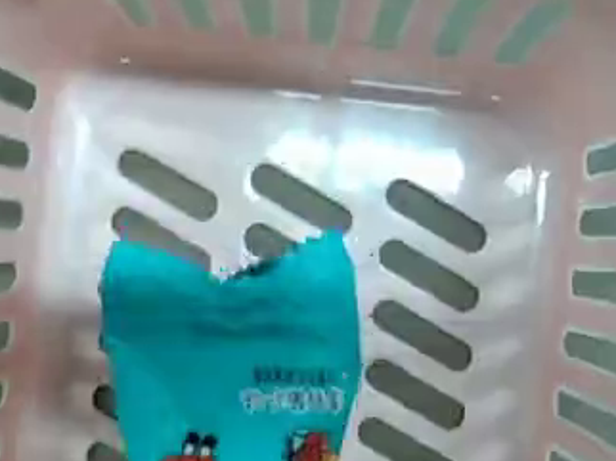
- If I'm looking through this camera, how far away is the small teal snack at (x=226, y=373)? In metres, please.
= 0.130
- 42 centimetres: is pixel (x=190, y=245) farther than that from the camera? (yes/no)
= no
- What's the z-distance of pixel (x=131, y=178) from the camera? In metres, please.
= 0.224
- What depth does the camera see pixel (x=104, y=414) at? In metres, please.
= 0.225
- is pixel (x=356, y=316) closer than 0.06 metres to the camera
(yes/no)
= no
